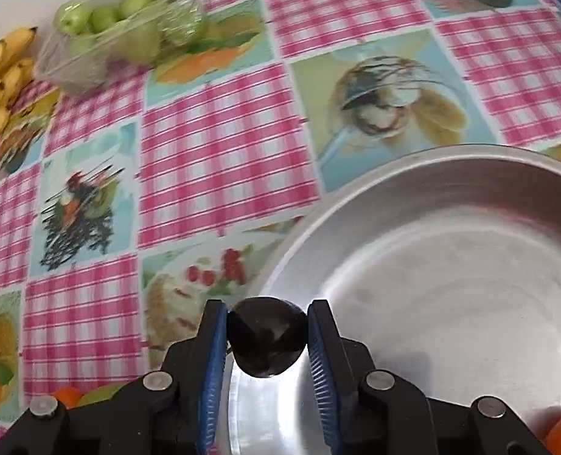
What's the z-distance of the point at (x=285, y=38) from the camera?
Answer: 26.7 cm
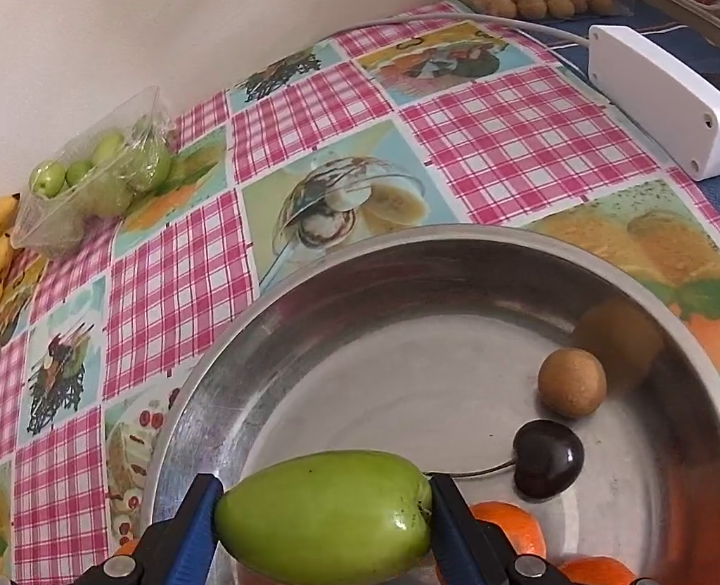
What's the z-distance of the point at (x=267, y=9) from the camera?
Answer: 35.9 cm
